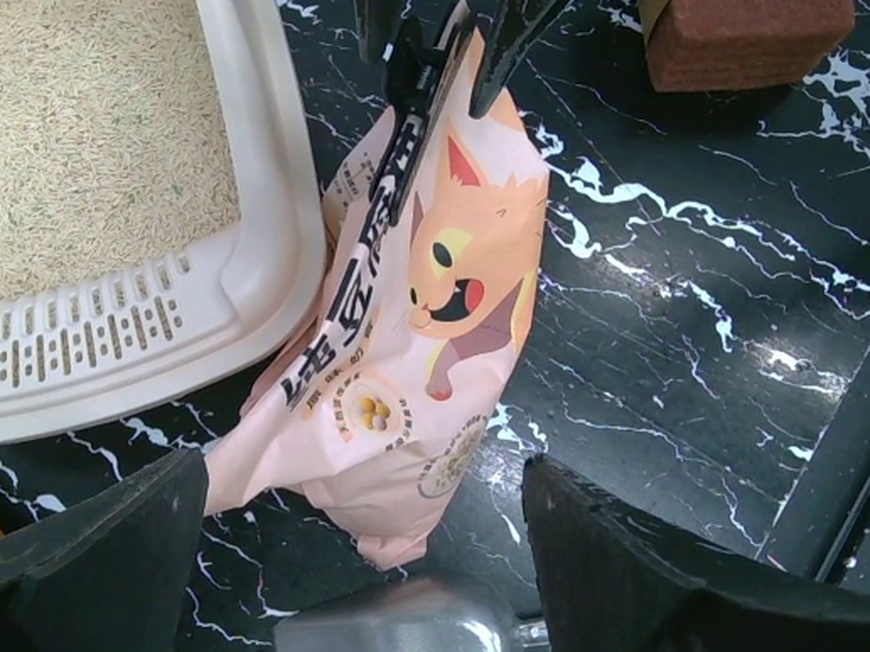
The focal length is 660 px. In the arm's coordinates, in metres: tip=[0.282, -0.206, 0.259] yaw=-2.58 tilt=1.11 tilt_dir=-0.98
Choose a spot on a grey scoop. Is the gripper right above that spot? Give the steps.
Grey scoop: pixel (424, 649)
Going straight down, the gripper lands at: (384, 508)
Error right in the picture ≈ 0.020 m
Error up in the picture ≈ -0.070 m
Picture right, in the arm's axes = (cos(yaw), sin(yaw)) = (cos(-2.58), sin(-2.58)) = (-0.846, -0.533)
Picture up, in the arm's axes = (-sin(yaw), cos(yaw)) = (0.533, -0.846)
Move = error right × picture right + error up × picture up = 0.020 × (-0.846, -0.533) + (-0.070) × (0.533, -0.846) = (-0.054, 0.049) m
New position = tip + move = (0.282, -0.206) + (-0.054, 0.049) = (0.228, -0.157) m
Distance to move = √((-0.054)² + 0.049²) = 0.073 m
Lined up (within 0.02 m)? 0.073 ≥ 0.02, so no
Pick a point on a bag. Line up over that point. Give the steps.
Bag: pixel (368, 425)
Going straight down, the gripper lands at: (384, 508)
Error right in the picture ≈ -0.005 m
Error up in the picture ≈ 0.031 m
Picture right, in the arm's axes = (cos(yaw), sin(yaw)) = (cos(-2.58), sin(-2.58)) = (-0.846, -0.533)
Picture up, in the arm's axes = (-sin(yaw), cos(yaw)) = (0.533, -0.846)
Move = error right × picture right + error up × picture up = -0.005 × (-0.846, -0.533) + 0.031 × (0.533, -0.846) = (0.021, -0.024) m
New position = tip + move = (0.282, -0.206) + (0.021, -0.024) = (0.303, -0.230) m
Distance to move = √(0.021² + (-0.024)²) = 0.032 m
Lined up before the move (within 0.02 m)? 0.032 ≥ 0.02, so no
